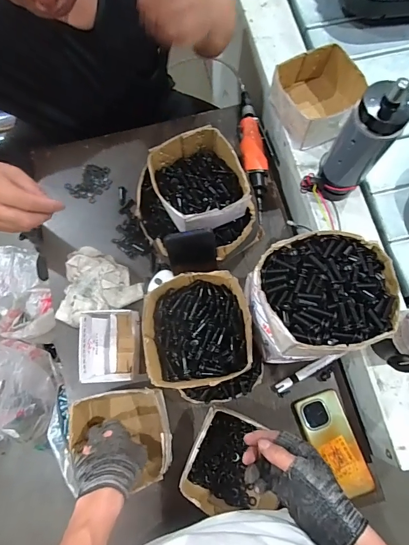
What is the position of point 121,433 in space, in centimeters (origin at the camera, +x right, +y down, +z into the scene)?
(-11.9, 23.1, 50.9)

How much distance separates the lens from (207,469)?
0.577m

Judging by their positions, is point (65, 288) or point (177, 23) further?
point (65, 288)

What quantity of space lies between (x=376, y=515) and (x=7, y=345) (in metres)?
1.294

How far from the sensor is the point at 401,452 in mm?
542

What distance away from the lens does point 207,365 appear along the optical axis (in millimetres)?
525

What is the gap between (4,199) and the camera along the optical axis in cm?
49.1

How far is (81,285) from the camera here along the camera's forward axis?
64.7 centimetres

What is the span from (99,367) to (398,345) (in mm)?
483

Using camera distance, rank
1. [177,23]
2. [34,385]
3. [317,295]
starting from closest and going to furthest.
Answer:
[317,295] → [177,23] → [34,385]

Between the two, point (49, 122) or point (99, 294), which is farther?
point (49, 122)

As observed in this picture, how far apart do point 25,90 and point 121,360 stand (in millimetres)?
544

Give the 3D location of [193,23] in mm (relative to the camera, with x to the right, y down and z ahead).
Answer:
(-17, -374, 532)

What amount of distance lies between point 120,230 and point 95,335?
211mm

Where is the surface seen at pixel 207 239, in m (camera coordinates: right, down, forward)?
(0.005, -0.053, 0.562)

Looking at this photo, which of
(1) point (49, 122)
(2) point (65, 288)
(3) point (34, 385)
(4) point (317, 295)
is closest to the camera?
(4) point (317, 295)

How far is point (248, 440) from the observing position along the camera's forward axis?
1.570 ft

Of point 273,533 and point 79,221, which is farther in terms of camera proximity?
point 79,221

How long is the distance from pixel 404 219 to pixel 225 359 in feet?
1.376

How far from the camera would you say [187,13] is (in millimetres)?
513

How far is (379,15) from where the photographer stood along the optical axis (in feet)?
2.349

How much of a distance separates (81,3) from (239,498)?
871 millimetres

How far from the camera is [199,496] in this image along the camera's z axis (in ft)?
1.829
